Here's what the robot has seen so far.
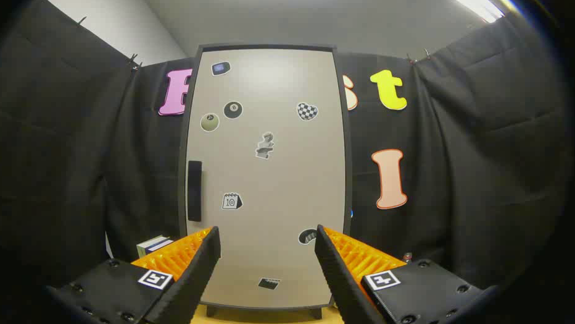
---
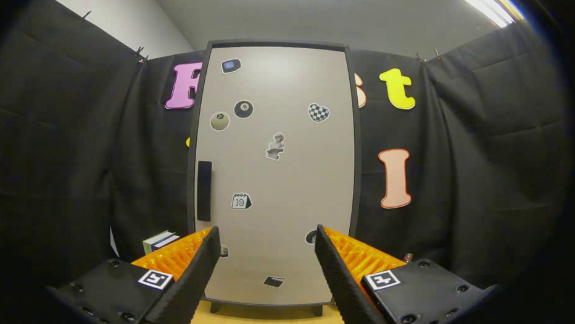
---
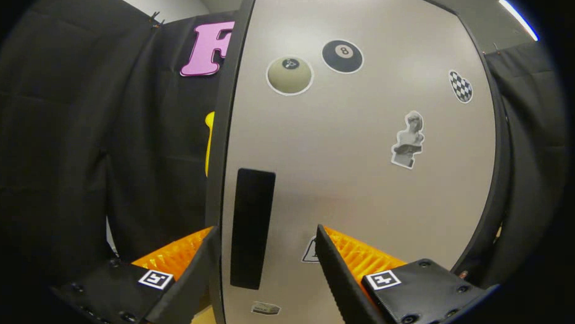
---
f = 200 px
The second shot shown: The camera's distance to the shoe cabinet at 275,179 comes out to 41.6 cm.
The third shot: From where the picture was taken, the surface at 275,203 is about 17.4 cm away.
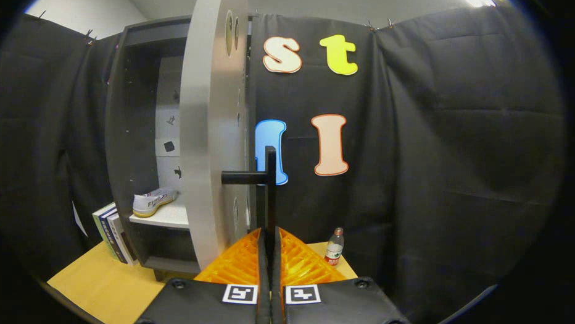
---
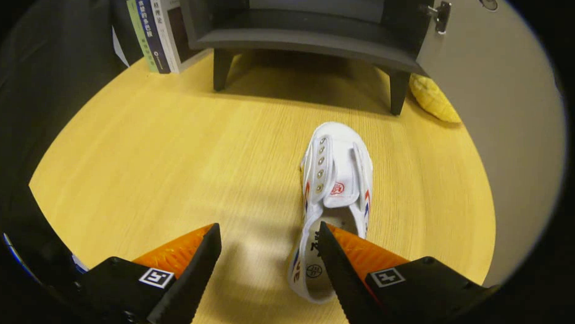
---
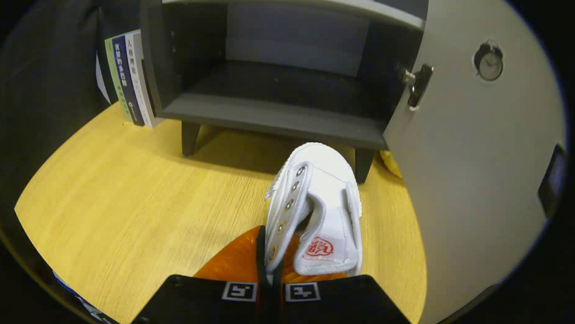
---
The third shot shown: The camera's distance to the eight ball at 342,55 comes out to 17.3 cm.
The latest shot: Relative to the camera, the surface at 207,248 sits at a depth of 24.1 cm.
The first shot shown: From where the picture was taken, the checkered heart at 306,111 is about 43.5 cm away.
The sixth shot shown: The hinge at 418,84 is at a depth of 16.6 cm.
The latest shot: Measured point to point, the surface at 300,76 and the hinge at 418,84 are 28.7 cm apart.
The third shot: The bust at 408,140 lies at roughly 17.4 cm from the camera.
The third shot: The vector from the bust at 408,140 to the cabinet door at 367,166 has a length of 5.5 cm.
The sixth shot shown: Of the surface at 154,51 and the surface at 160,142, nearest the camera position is the surface at 154,51.
